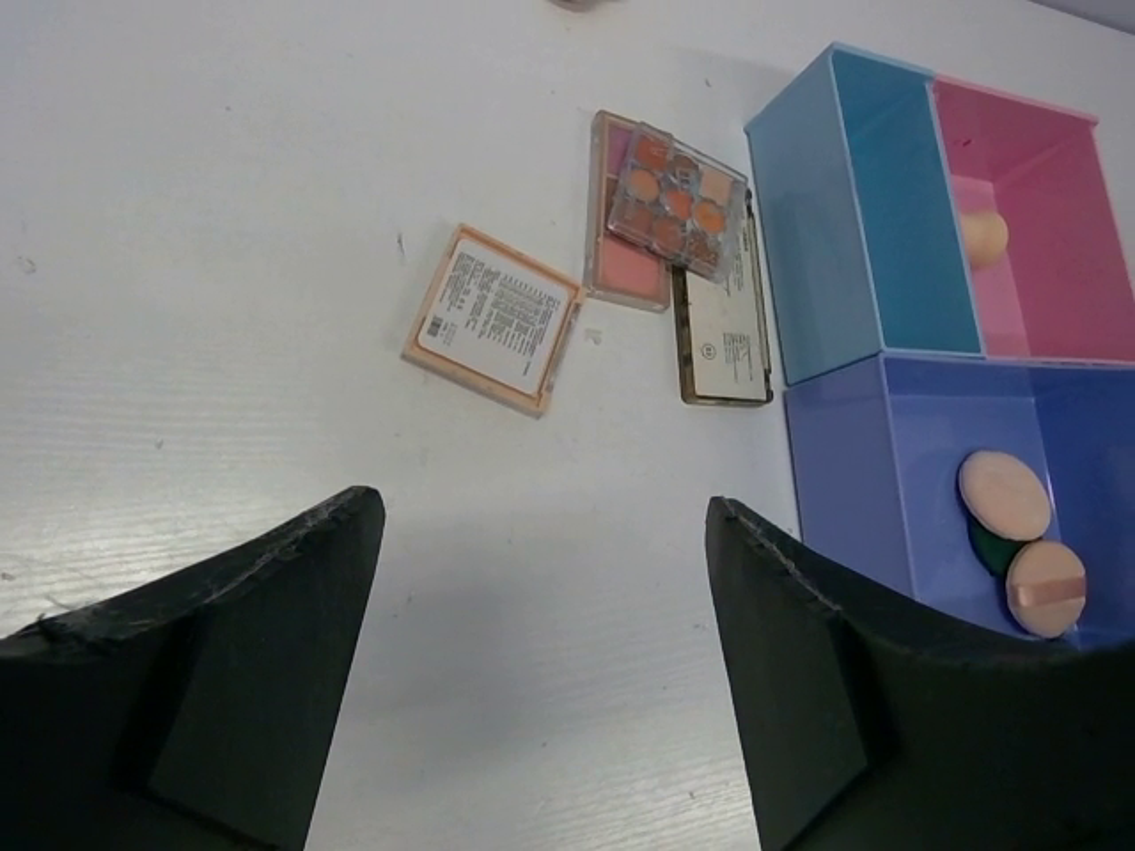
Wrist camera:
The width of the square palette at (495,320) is 68mm.
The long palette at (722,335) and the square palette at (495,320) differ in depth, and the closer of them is the square palette.
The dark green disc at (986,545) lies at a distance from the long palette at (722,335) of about 216mm.
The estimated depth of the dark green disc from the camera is 420mm.
